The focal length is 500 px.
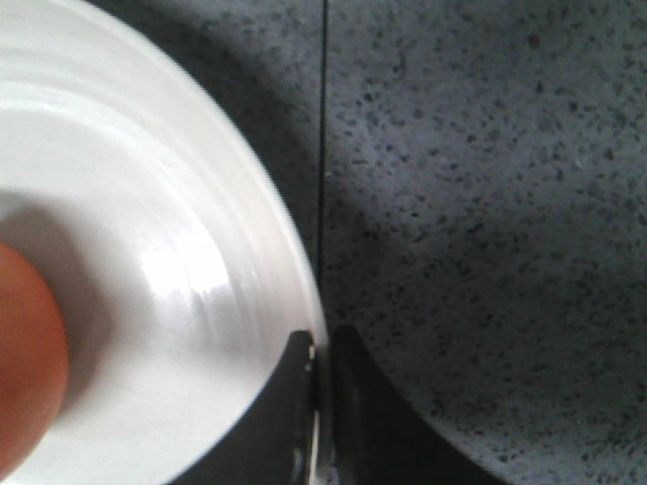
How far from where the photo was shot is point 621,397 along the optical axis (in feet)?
0.451

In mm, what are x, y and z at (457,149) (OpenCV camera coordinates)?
(37, -22, 135)

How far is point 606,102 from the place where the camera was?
129 millimetres

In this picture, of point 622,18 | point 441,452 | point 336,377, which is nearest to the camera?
point 441,452

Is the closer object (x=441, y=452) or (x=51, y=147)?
(x=441, y=452)

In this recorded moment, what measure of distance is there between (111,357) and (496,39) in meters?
0.138

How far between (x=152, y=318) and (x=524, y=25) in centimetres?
12.7

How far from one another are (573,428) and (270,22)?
14.0cm

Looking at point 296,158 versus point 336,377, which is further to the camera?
point 296,158

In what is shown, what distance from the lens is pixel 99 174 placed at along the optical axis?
137 mm

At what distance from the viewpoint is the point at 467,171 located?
0.443 ft

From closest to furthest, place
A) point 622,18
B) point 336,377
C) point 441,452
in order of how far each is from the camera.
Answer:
point 441,452 → point 336,377 → point 622,18

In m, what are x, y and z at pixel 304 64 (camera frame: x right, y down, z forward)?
(-0.004, -0.046, 0.137)

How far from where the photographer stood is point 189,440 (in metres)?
0.146

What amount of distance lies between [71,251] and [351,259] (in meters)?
0.080

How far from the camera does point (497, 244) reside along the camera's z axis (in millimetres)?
136

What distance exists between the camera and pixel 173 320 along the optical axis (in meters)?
0.142

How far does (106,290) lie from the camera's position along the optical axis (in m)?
0.143

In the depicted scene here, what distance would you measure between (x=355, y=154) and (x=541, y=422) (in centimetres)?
9.2

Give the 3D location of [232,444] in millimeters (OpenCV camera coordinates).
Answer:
(-12, 30, 71)

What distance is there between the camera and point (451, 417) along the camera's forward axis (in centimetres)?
14.4
